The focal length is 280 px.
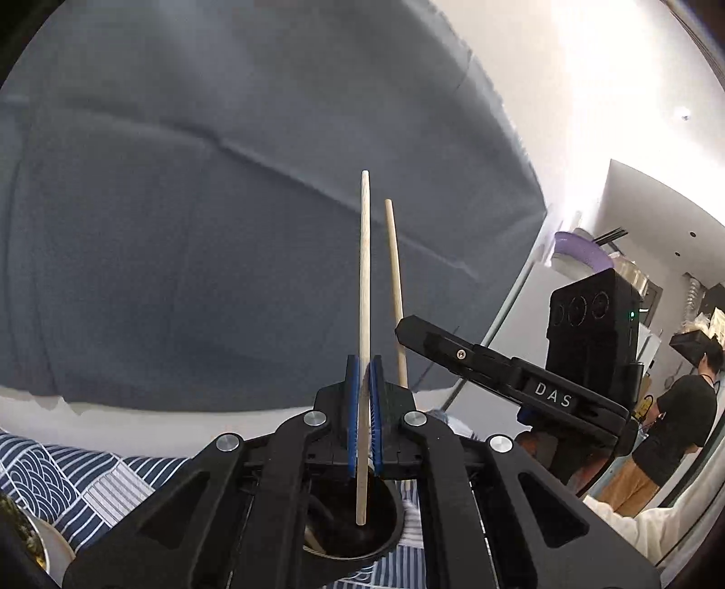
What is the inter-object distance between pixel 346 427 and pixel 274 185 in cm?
21.9

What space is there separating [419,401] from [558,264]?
598 mm

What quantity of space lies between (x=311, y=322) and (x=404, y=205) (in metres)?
0.18

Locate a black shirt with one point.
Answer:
[680,407]

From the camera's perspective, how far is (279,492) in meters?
0.05

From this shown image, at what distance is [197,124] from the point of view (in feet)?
0.52

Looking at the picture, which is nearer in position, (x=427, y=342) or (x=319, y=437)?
(x=319, y=437)

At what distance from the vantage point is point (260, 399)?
35.1cm

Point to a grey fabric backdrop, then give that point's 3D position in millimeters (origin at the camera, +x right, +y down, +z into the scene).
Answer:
[204,204], at (-132, -76, 198)

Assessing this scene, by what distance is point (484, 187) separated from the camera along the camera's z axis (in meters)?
0.42

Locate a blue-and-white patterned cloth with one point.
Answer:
(68, 475)

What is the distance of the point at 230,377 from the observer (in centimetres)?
30.0

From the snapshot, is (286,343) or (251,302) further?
(286,343)

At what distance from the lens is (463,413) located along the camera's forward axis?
83.3 cm

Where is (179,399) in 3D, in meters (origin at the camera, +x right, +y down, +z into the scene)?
(-0.221, 0.127, 0.269)

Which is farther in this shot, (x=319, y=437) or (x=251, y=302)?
(x=251, y=302)

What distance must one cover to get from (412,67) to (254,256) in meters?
0.27

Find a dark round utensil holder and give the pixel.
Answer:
(349, 539)

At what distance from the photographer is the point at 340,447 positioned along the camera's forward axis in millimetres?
68

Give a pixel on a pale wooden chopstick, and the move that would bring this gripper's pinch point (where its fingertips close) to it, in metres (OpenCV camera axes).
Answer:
[364,281], offset (0.002, -0.042, 0.014)

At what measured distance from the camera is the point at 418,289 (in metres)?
0.43

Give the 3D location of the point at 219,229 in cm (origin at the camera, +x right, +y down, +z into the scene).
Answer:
(-12.5, -5.8, 21.6)
